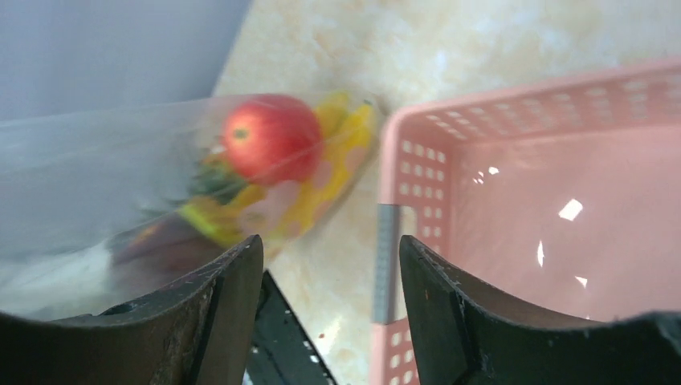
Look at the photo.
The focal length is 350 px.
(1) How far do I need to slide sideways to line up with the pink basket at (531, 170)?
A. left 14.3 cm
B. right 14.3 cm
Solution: B. right 14.3 cm
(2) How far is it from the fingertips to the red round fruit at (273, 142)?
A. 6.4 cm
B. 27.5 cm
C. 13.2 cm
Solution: C. 13.2 cm
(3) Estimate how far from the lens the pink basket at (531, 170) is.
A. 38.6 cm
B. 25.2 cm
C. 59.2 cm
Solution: B. 25.2 cm
